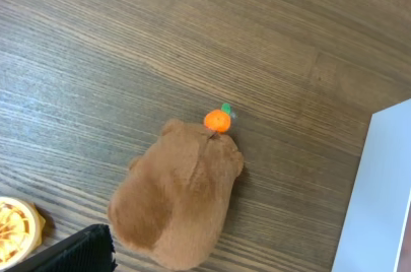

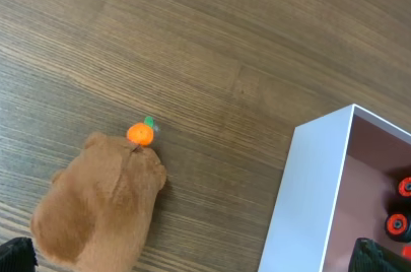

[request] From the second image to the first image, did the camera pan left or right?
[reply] Left
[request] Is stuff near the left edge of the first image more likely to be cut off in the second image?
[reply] Yes
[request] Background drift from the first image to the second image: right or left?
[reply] Left
